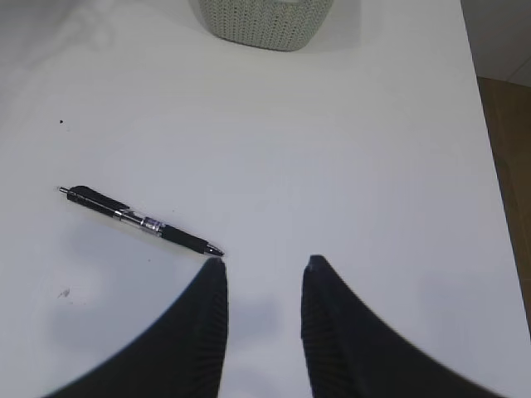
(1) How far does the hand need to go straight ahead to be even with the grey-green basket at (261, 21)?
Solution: 35.0cm.
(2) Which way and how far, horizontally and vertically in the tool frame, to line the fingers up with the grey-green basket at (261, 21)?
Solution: 0.6cm to the right / 5.1cm up.
